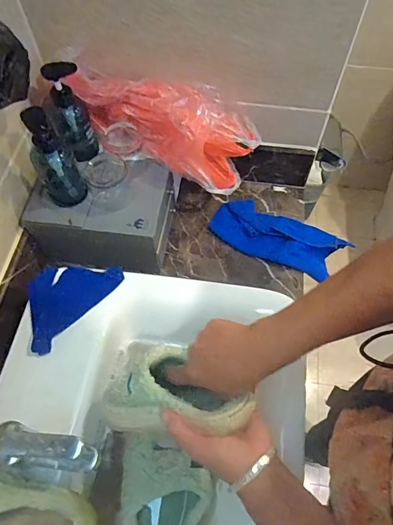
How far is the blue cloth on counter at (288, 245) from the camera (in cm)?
78.9
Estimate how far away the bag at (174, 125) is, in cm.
67.4
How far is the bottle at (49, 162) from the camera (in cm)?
60.5
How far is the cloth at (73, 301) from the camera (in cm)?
61.7
